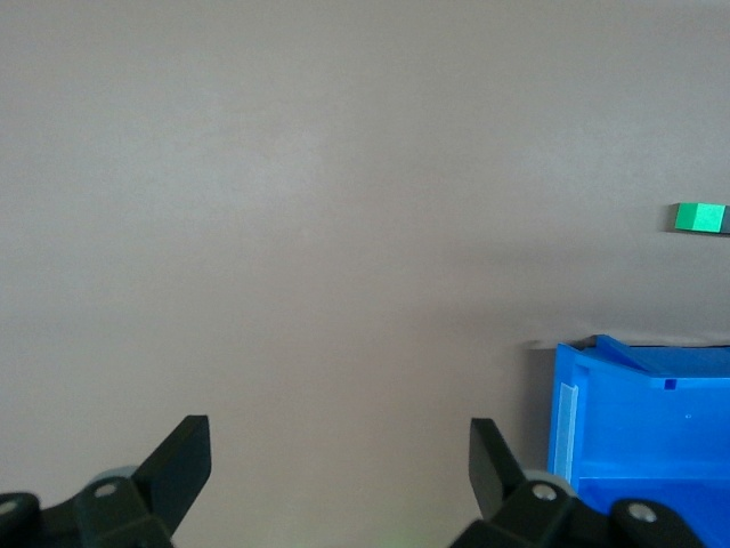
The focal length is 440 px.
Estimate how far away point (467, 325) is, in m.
0.624
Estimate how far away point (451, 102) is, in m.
0.574
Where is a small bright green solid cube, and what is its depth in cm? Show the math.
Location: (700, 217)
Endpoints: (699, 231), (701, 204)
Apparent size = √((701 - 699)² + (231 - 204)²) = 27 px
True size ≈ 3.5 cm
Distance from the camera = focal length × true size / apparent size = 440 × 3.5 / 27 = 57.0 cm
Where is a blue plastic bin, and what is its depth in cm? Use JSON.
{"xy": [640, 430], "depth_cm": 64.1}
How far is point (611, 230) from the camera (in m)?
0.595
